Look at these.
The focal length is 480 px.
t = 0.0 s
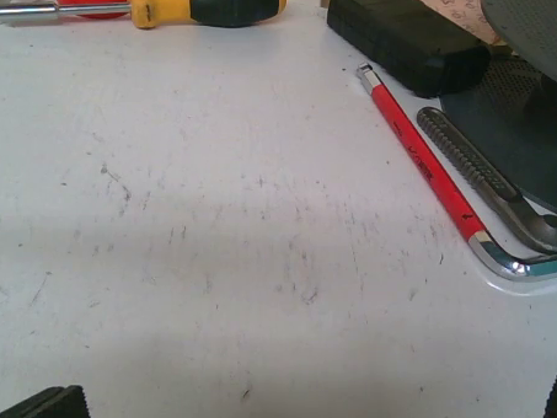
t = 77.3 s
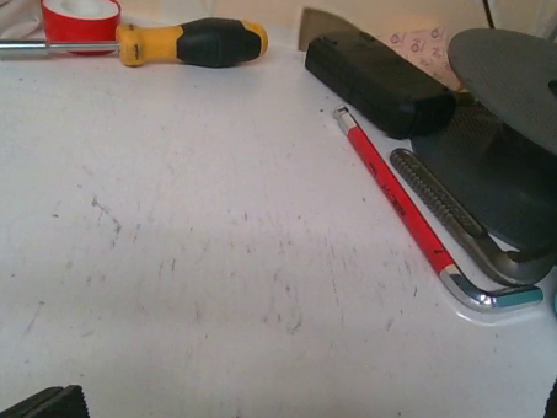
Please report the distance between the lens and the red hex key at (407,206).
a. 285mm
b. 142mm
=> a
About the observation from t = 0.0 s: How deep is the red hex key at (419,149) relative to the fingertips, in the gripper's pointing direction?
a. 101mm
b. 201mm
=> b
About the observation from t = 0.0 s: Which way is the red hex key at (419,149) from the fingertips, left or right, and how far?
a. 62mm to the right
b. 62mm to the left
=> a
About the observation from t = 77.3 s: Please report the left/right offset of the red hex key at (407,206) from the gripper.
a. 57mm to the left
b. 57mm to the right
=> b
